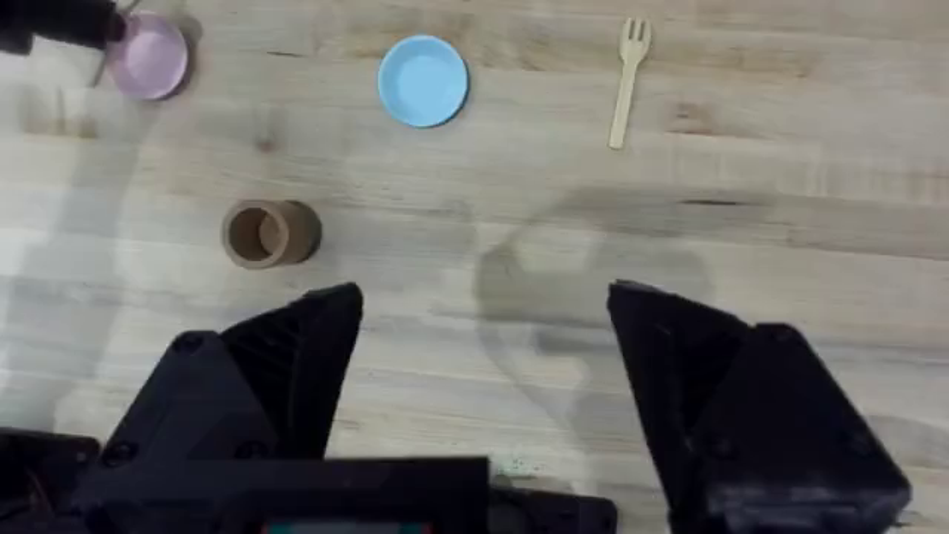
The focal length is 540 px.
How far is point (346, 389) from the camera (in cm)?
50.8
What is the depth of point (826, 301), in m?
0.475
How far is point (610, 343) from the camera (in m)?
0.489
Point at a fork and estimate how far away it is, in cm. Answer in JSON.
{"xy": [638, 28], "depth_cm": 47.0}
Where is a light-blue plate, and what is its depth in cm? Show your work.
Position in the image: (423, 71)
Edge pixels: (423, 36), (423, 126)
Apparent size = 126 - 36 = 90 px
Real size ≈ 7.8 cm
Depth = focal length * real size / apparent size = 540 * 7.8 / 90 = 46.8 cm
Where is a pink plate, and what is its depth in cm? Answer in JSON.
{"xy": [146, 60], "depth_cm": 49.7}
